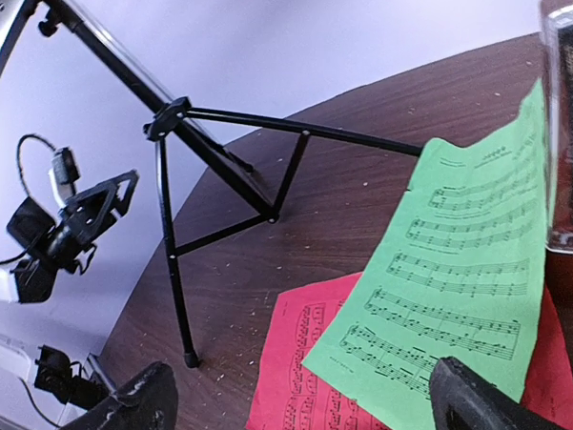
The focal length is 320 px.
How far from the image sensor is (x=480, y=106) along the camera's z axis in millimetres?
358

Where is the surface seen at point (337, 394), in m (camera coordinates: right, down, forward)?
(0.045, 0.161, 0.258)

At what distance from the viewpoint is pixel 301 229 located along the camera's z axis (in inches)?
17.69

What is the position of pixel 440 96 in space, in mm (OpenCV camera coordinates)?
(231, -178, 426)

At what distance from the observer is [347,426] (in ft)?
0.755

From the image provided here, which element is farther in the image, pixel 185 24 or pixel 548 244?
pixel 185 24

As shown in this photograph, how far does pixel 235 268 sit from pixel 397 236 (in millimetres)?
266

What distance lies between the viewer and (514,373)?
14.0cm

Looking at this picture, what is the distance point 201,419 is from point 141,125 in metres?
0.795

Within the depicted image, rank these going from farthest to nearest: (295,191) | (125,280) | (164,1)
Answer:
(125,280) > (164,1) > (295,191)

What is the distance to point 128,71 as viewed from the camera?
32.4cm

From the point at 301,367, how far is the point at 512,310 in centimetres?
20.7

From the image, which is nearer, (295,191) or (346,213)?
(346,213)

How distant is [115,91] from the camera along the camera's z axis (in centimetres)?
79.9

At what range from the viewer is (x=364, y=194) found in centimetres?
40.7

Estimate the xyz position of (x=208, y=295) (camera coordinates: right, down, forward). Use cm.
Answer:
(-12.5, 12.8, 49.8)

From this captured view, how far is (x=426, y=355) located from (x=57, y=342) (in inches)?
32.43

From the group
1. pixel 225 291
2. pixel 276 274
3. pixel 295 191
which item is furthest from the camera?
pixel 295 191

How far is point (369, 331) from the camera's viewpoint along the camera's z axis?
0.279m

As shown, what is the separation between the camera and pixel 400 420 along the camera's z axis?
20.0 centimetres

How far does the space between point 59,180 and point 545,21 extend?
0.537 meters

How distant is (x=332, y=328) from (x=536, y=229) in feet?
0.692

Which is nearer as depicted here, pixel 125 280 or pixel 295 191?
pixel 295 191
